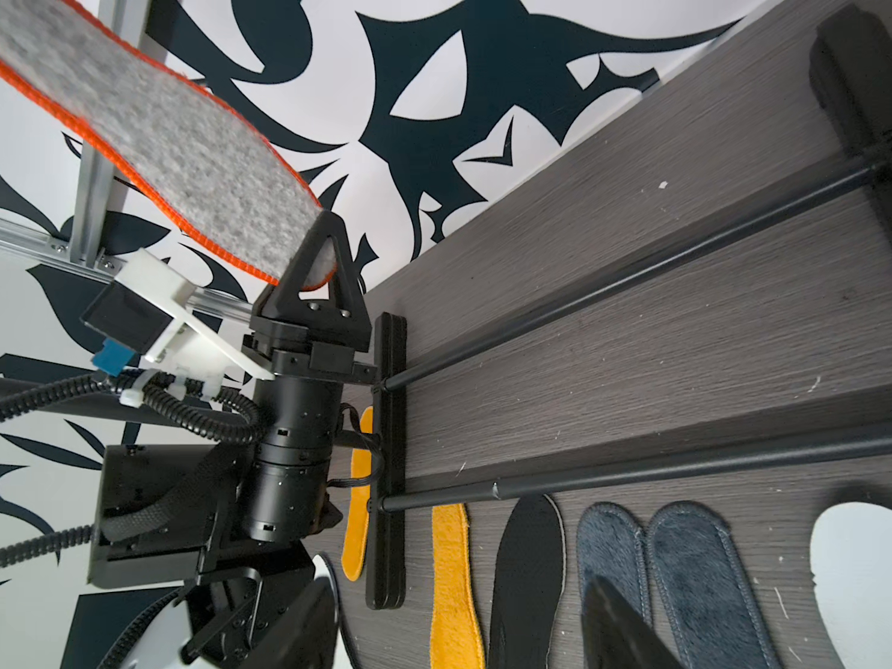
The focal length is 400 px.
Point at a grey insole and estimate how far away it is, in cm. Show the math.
Position in the image: (160, 143)
Endpoints: (91, 144), (155, 62)
Apparent span = sqrt((155 - 91)**2 + (144 - 62)**2) = 104 px
Real span ~ 5.3 cm
Depth = focal length * real span / apparent span = 400 * 5.3 / 104 = 20.4 cm
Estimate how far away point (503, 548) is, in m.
0.418
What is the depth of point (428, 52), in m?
0.407
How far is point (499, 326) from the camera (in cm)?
48.3
